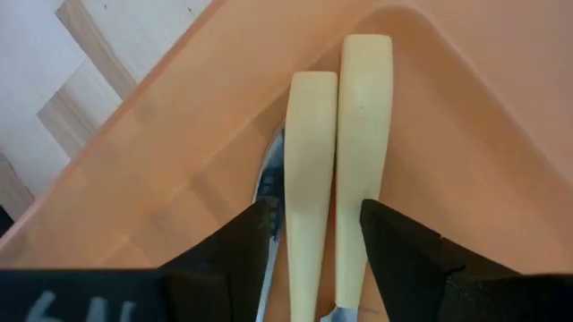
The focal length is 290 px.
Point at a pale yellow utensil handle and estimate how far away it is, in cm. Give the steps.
Pixel: (364, 95)
Endpoints: (336, 169), (382, 172)
Apparent size = sqrt((382 - 336)^2 + (172 - 169)^2) = 46 px
Physical size ≈ 1.7 cm
Distance from the camera = focal length * physical size / apparent size = 290 * 1.7 / 46 = 10.7 cm
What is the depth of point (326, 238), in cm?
12.5
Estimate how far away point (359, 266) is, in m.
0.116
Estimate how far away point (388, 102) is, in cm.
10.1
